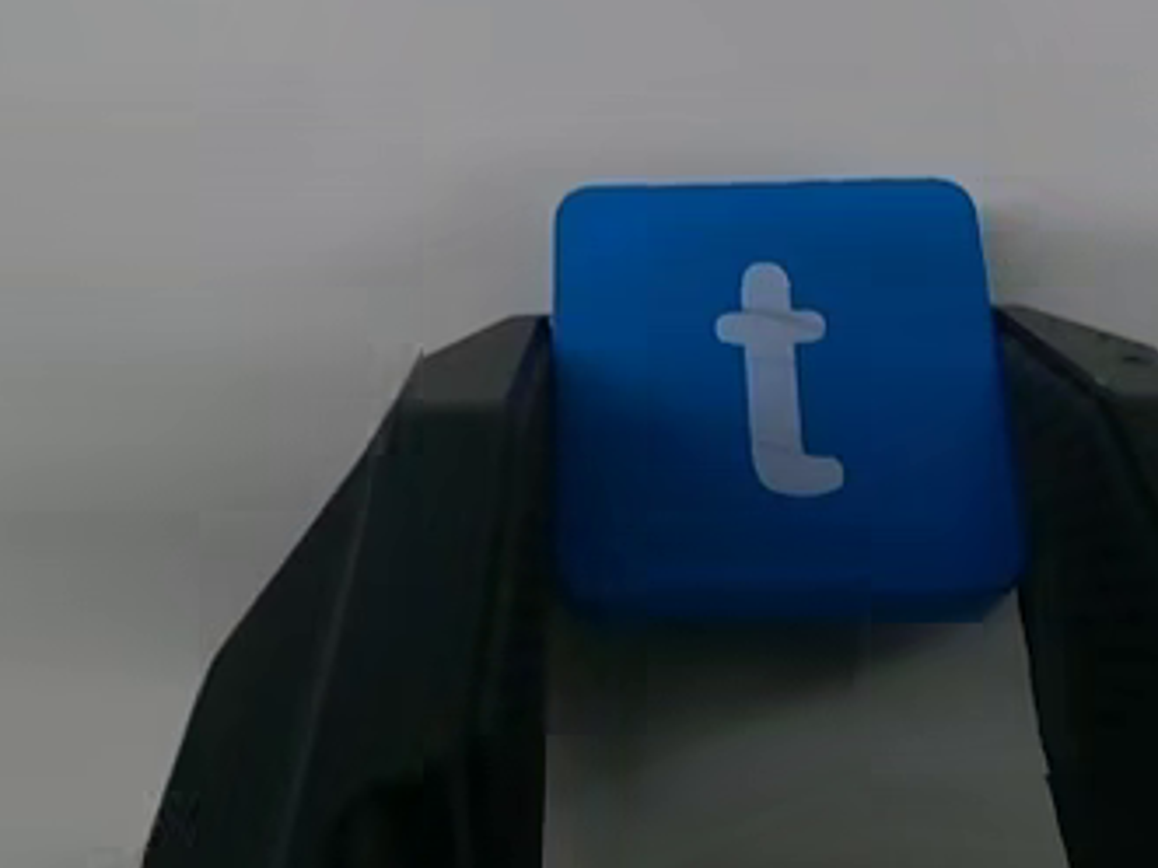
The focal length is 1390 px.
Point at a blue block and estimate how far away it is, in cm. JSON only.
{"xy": [781, 442], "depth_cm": 9.3}
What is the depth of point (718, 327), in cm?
9.6
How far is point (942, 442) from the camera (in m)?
0.092
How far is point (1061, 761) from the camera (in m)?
0.082
